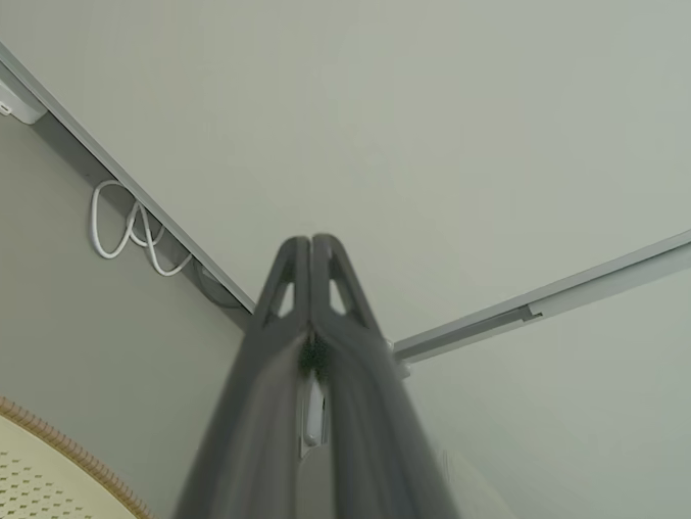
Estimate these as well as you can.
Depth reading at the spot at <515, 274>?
85.9 centimetres
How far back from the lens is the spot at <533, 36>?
60.9 centimetres
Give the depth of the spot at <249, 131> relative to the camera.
69.6 centimetres
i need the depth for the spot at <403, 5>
58.8 centimetres
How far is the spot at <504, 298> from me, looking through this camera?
89.4 centimetres
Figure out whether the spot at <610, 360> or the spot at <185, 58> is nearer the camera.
the spot at <185, 58>
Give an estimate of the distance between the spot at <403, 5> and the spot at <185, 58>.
29.0 centimetres
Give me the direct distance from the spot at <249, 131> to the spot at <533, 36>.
39.4 centimetres
